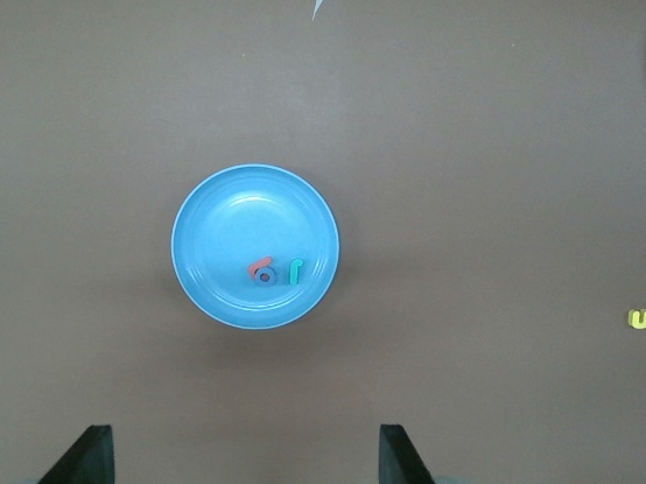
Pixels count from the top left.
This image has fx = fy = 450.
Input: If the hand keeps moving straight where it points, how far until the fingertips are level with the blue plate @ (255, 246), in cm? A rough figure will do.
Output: 39cm
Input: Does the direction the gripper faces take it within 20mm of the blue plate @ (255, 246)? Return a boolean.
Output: false
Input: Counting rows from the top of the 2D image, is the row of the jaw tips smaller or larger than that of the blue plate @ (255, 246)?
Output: larger
